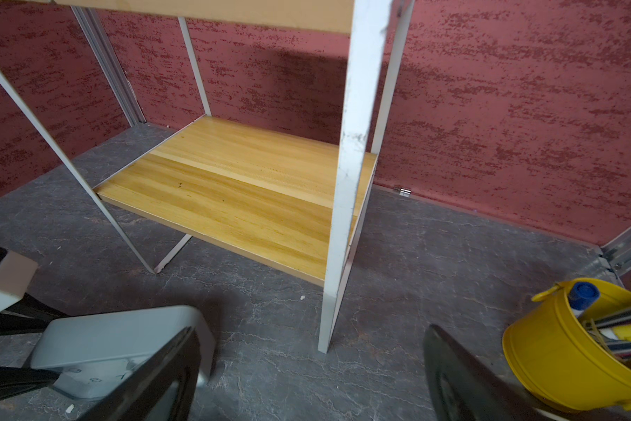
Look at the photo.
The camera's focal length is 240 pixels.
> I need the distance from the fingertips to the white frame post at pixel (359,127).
Approx. 3.3 inches.
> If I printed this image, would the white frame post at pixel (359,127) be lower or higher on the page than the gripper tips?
Higher.
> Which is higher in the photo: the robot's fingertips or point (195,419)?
The robot's fingertips.
